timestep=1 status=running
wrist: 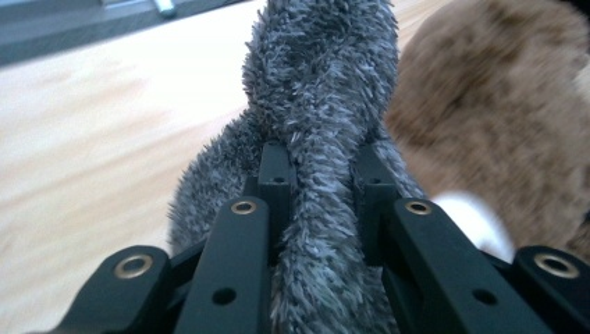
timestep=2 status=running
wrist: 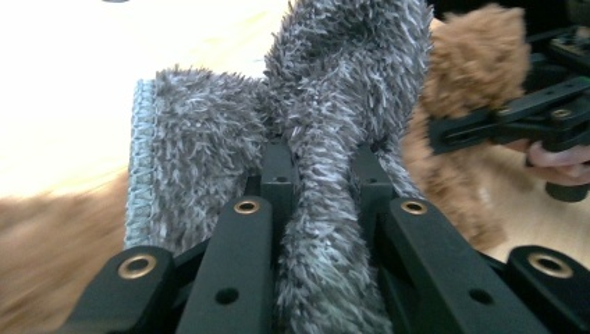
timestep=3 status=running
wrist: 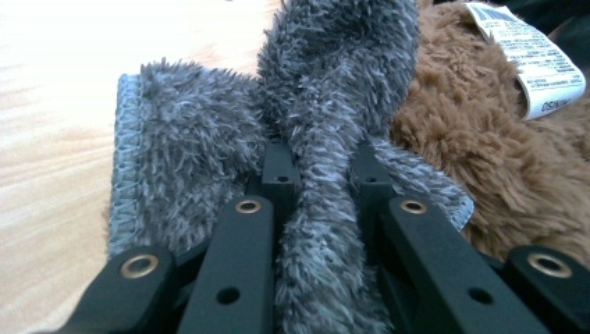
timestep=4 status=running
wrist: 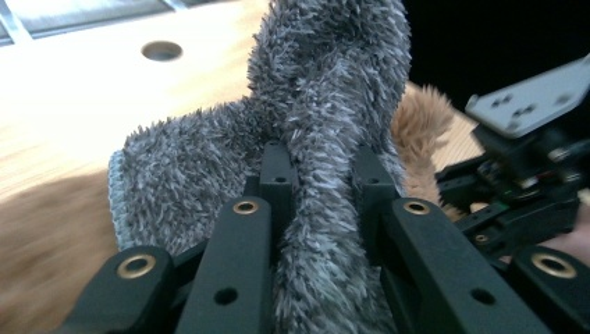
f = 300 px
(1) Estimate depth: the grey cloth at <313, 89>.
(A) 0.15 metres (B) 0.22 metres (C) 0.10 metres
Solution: C
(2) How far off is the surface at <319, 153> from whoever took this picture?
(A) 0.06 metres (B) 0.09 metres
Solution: B
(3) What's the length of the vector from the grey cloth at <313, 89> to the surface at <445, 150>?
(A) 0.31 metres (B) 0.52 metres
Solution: A
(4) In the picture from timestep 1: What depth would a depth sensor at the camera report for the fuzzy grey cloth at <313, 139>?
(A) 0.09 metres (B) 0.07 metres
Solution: A
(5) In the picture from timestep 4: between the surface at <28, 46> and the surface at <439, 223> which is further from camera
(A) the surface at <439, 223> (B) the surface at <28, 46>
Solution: B
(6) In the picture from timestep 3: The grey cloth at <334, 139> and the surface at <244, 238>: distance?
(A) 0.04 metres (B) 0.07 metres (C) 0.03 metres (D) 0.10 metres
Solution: A
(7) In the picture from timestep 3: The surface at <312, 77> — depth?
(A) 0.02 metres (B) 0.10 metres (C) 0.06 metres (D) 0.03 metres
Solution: B
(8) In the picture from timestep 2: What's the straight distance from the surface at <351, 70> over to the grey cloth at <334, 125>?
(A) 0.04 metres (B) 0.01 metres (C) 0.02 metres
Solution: C
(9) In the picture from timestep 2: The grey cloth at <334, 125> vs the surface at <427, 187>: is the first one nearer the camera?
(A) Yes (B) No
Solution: A
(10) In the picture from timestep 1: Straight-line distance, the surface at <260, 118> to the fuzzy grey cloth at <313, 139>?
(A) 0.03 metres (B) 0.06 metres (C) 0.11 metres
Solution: A
